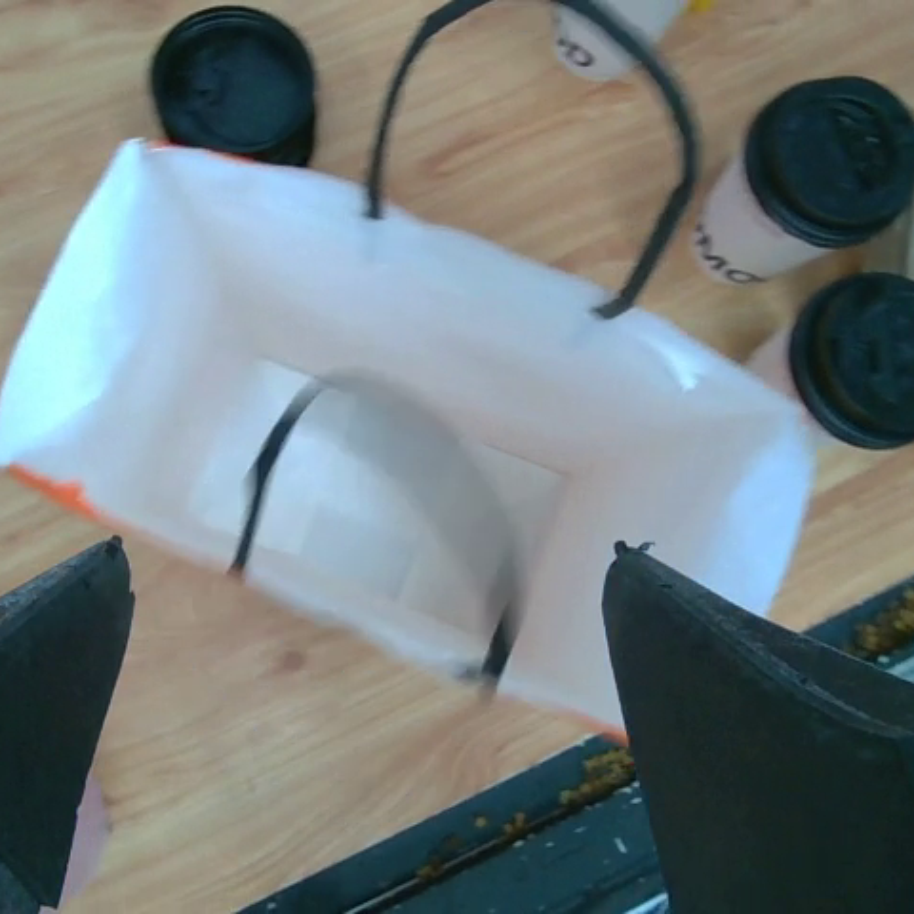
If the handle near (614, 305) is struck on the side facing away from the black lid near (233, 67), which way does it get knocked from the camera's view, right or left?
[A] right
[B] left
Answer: B
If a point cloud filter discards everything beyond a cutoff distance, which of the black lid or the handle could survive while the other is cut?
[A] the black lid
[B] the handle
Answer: B
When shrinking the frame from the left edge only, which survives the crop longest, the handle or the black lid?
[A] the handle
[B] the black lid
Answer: A
